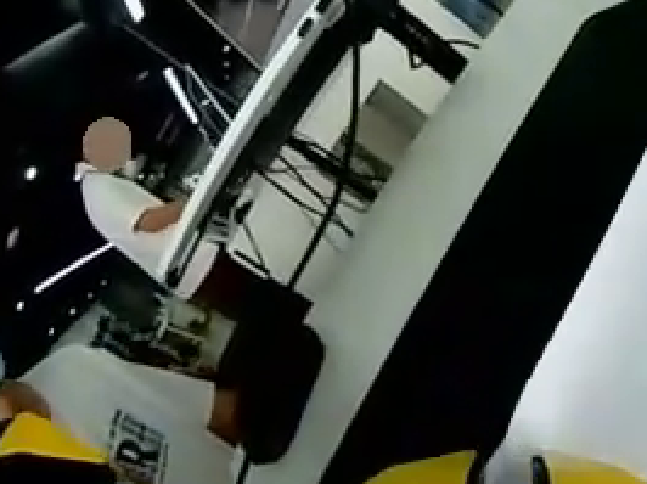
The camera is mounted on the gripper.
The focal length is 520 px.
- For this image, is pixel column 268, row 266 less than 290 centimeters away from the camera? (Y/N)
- Y
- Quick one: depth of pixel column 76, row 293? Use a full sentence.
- The camera is separated from pixel column 76, row 293 by 533.3 centimeters.
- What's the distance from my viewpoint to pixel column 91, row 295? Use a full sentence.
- Pixel column 91, row 295 has a depth from the camera of 536.3 centimeters.
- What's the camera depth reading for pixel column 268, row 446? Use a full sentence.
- The photo places pixel column 268, row 446 at a depth of 30.8 centimeters.
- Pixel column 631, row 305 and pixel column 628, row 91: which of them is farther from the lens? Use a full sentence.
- Between pixel column 631, row 305 and pixel column 628, row 91, the one lying at greater depth is pixel column 628, row 91.
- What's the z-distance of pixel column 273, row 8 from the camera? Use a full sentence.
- The distance from the camera to pixel column 273, row 8 comes out to 45.8 centimeters.
